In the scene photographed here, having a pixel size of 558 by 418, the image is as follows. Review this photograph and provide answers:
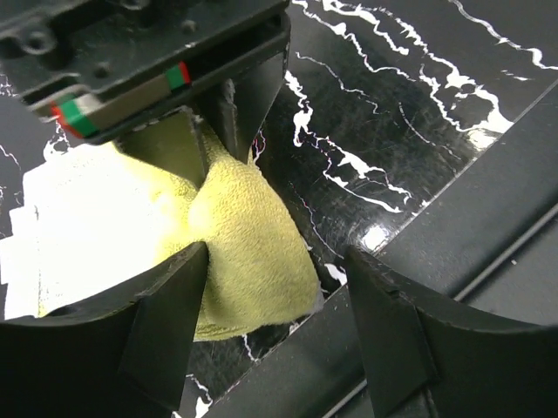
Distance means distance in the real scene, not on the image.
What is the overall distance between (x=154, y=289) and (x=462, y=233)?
0.450 feet

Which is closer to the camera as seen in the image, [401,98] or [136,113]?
[136,113]

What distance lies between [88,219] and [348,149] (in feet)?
0.536

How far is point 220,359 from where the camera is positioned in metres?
0.177

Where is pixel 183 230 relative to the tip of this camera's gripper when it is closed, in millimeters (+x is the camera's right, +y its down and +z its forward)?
(-41, -11, 3)

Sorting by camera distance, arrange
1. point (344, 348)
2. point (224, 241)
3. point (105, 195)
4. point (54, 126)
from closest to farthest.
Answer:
point (224, 241) → point (344, 348) → point (105, 195) → point (54, 126)

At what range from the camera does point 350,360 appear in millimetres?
164

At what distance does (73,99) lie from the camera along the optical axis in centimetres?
7.2

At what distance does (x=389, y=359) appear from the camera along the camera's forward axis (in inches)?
3.69

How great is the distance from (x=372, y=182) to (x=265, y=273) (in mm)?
74

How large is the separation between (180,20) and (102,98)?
23 mm

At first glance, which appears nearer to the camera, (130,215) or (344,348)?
(344,348)

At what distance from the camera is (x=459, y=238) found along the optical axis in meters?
0.159

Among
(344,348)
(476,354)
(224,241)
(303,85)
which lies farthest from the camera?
(303,85)

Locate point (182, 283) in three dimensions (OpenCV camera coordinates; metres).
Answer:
(-0.033, 0.024, 0.114)

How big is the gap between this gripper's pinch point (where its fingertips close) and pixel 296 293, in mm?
18

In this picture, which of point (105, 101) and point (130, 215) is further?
point (130, 215)

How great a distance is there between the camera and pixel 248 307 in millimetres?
142

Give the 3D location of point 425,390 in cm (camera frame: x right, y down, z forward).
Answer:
(3.1, 3.8, 7.1)

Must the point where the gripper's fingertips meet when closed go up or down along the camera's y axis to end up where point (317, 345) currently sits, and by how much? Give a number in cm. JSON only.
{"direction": "down", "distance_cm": 4.7}

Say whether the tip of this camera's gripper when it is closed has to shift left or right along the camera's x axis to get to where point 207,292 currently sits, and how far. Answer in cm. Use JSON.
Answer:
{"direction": "left", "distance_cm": 2.9}

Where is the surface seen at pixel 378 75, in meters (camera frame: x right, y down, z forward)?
(0.053, -0.073, 0.180)

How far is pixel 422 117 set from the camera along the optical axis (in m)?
0.171

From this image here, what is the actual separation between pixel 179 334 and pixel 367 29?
7.07 inches

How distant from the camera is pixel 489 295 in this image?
0.493 feet

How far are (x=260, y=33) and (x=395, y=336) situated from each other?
0.086 metres

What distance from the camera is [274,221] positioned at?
5.59 inches
